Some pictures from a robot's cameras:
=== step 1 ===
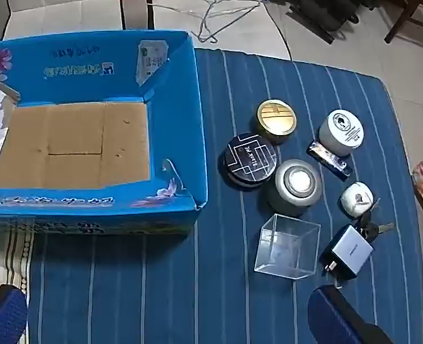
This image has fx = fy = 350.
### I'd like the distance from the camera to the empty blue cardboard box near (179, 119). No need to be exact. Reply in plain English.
It's 425 millimeters away.

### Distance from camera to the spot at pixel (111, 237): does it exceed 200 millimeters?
Yep.

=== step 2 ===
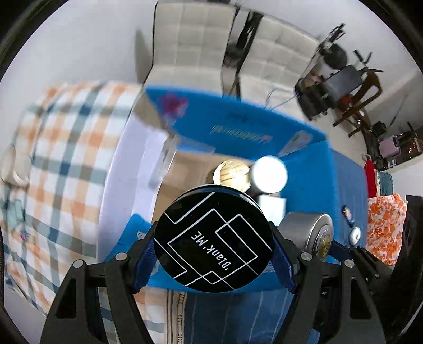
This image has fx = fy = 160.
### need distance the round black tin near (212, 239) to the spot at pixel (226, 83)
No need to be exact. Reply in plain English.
Around 1191 millimeters, point to point.

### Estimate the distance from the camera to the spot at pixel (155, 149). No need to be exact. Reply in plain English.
Somewhere near 249 millimeters.

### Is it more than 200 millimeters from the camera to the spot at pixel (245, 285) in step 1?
Yep.

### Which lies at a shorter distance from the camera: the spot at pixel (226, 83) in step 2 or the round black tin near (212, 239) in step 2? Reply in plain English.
The round black tin near (212, 239) in step 2 is nearer the lens.

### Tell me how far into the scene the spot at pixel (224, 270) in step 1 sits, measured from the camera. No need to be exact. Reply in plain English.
I'd say 433 millimeters.

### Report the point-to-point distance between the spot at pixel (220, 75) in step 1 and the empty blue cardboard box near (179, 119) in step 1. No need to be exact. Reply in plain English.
Roughly 174 millimeters.

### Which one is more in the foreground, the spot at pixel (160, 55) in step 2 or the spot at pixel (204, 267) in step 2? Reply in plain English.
The spot at pixel (204, 267) in step 2.

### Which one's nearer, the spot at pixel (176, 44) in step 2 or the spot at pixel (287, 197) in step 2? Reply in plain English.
That would be the spot at pixel (287, 197) in step 2.

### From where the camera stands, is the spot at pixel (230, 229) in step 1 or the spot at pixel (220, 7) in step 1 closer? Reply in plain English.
The spot at pixel (230, 229) in step 1 sits closer.

